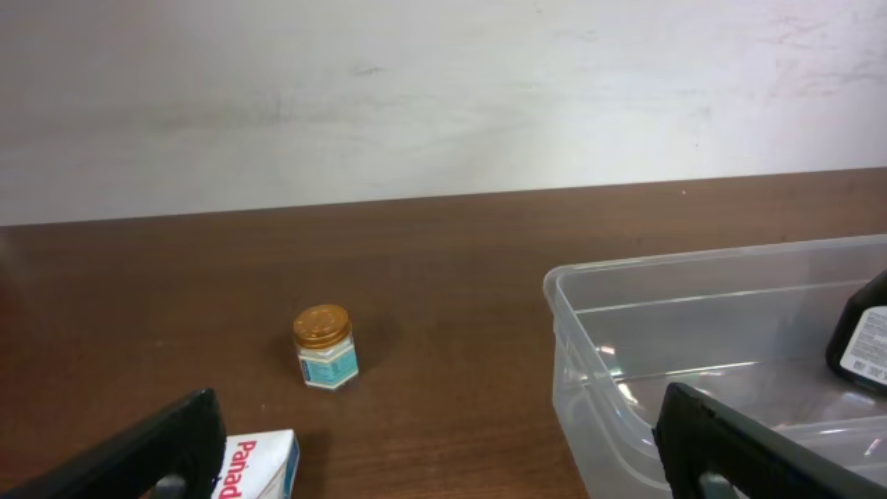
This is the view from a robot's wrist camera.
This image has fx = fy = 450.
Operator: If the gold lid were knocked directly away from the dark bottle near x=857, y=345, would it slide toward the left or right edge of the picture?
Robot: left
Operator: In 'from the camera, the gold lid is on the ___ of the dark bottle near x=857, y=345', which option is incorrect, left or right?
Robot: right
Operator: Which vertical edge of the picture, right or left, is nearest to the container near x=710, y=319?
Robot: right
